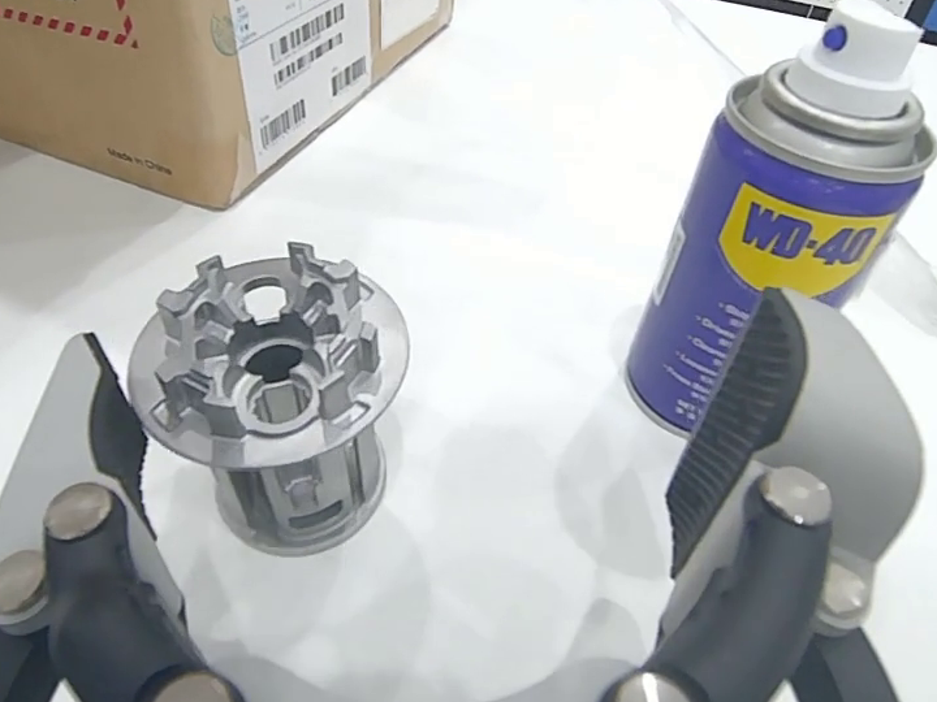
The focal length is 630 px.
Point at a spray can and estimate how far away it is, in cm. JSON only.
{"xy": [819, 150], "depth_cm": 11.9}
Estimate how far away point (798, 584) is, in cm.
6.7
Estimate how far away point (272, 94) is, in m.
0.257
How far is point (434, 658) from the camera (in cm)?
14.0
